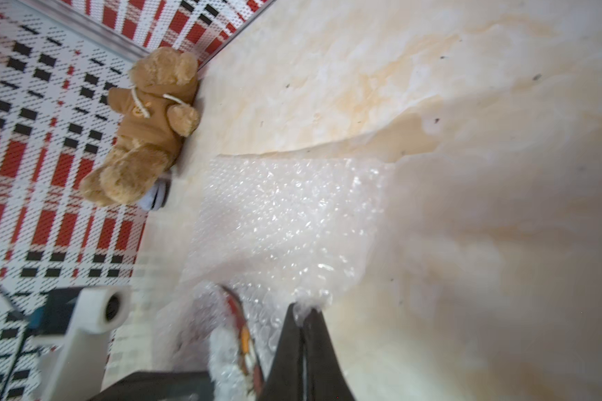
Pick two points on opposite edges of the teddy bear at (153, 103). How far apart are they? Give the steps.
Actual size: about 28.4 cm
Edges: (123, 204), (171, 48)
Size in pixels = sqrt((171 - 123)^2 + (204 - 48)^2) = 163 px
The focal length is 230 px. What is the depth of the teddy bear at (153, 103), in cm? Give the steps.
Distance from the camera = focal length * actual size / size in pixels = 230 * 28.4 / 163 = 40.1 cm
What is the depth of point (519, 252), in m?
0.089
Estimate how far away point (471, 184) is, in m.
0.105
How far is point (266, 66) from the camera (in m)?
0.286
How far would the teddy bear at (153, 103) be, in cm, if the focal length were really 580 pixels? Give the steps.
Distance from the camera = focal length * actual size / size in pixels = 580 * 28.4 / 163 = 101.1 cm
